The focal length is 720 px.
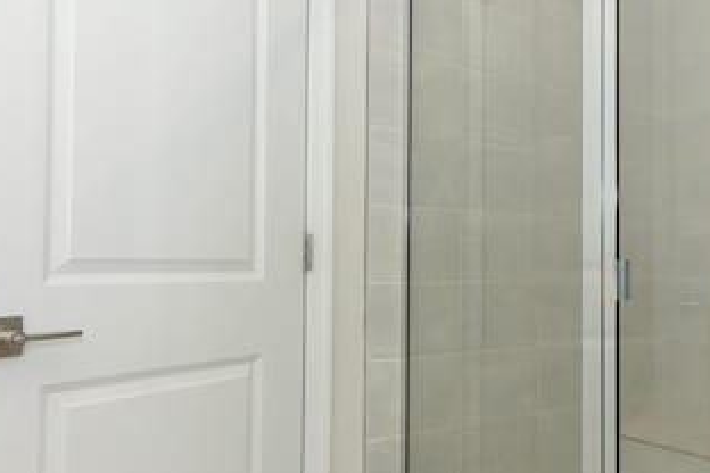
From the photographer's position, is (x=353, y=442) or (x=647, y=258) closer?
(x=647, y=258)

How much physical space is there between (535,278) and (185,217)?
2.61 feet

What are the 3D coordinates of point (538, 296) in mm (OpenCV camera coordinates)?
(440, 145, 1681)

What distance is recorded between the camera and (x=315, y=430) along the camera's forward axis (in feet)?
5.94

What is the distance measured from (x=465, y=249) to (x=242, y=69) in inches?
27.4

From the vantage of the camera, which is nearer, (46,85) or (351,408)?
(46,85)

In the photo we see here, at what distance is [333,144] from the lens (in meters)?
1.85

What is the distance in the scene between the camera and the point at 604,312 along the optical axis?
1466 millimetres

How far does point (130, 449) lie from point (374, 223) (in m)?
0.78

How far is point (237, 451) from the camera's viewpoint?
1688 mm

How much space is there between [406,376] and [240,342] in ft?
1.64

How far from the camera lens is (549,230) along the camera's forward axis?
1643 mm

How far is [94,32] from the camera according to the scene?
1488 millimetres

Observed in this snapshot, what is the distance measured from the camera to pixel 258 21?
174 centimetres

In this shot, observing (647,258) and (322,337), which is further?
(322,337)

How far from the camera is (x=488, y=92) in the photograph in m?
1.82

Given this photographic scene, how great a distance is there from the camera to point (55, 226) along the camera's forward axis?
4.74 ft

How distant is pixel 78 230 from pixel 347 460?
864 millimetres

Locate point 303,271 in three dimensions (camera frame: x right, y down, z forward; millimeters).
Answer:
(-115, 87, 1812)

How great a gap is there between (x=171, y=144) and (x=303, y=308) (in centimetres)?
49

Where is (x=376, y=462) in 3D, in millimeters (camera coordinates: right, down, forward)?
(64, 596, 1914)
